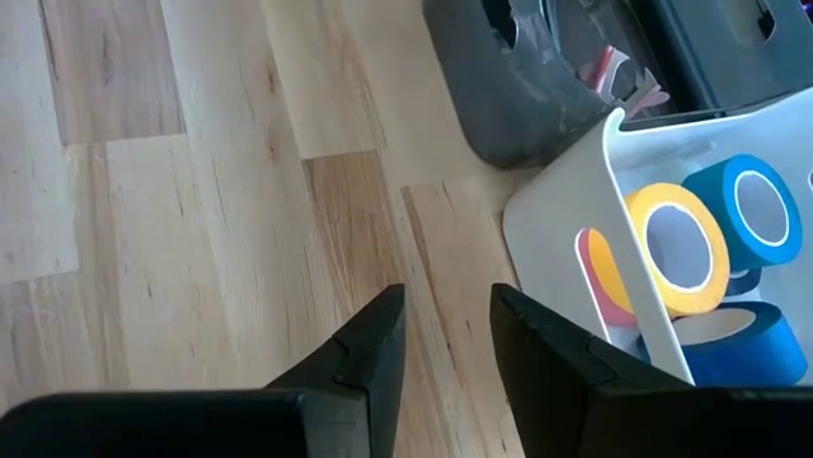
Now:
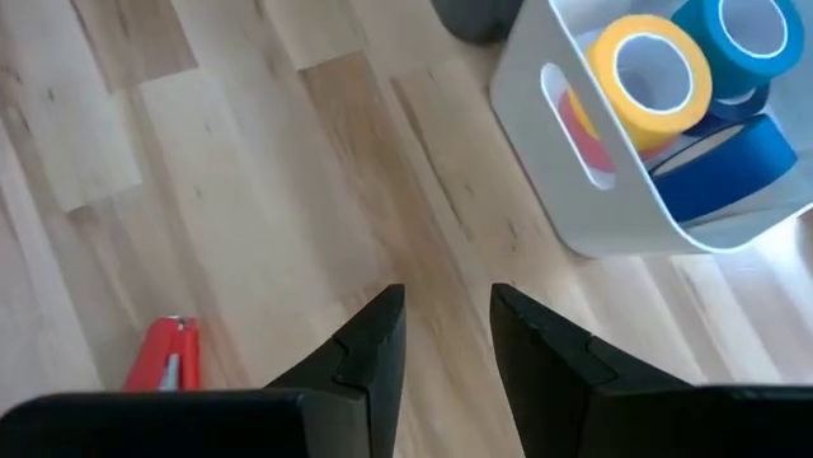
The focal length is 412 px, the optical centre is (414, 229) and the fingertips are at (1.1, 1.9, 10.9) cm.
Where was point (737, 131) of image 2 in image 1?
[749, 324]
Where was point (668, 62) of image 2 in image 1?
[691, 239]
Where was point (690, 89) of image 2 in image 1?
[710, 271]
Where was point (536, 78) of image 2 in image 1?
[572, 230]
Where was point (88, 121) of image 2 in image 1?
[23, 176]
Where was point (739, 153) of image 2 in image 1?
[756, 352]
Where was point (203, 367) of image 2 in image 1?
out of view
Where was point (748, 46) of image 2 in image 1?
[757, 231]
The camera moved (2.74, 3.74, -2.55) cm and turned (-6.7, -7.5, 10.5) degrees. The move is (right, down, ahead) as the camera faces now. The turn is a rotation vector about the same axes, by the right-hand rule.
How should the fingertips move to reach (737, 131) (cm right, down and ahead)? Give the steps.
Same point in image 1: (749, 324)
Lens distortion: small
With the camera's turn undone = (749, 324) rotated by (6.7, 7.5, -10.5) degrees = (854, 209)
Disparity in x = 854 - 737 = 117 px
Pixels from centre = 854 - 414 = 440 px
Depth = (focal length * move right - pixels from centre * move ahead) / disparity = (412 * 2.74 - 440 * (-2.55)) / 117 = (1128.88 - (-1122)) / 117 = 2250.88 / 117 = 19.2 cm
Right of the camera ≈ 15.3 cm
Down from the camera ≈ -4.6 cm
Offset = (right, down, depth) - fingertips = (15.3, -4.6, 19.2) - (1.1, 1.9, 10.9) = (14.2, -6.5, 8.3) cm
Is that point where the fingertips would close? no
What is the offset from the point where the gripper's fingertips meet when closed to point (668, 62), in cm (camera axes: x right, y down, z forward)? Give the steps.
Same point in image 1: (691, 239)
Lens distortion: small
With the camera's turn undone = (691, 239) rotated by (6.7, 7.5, -10.5) degrees = (773, 127)
Disparity in x = 773 - 668 = 105 px
Pixels from centre = 773 - 414 = 359 px
Depth = (focal length * move right - pixels from centre * move ahead) / disparity = (412 * 2.74 - 359 * (-2.55)) / 105 = (1128.88 - (-915.45)) / 105 = 2044.33 / 105 = 19.5 cm
Right of the camera ≈ 12.2 cm
Down from the camera ≈ -8.0 cm
Offset = (right, down, depth) - fingertips = (12.2, -8.0, 19.5) - (1.1, 1.9, 10.9) = (11.1, -9.9, 8.6) cm
Is that point where the fingertips would close? no
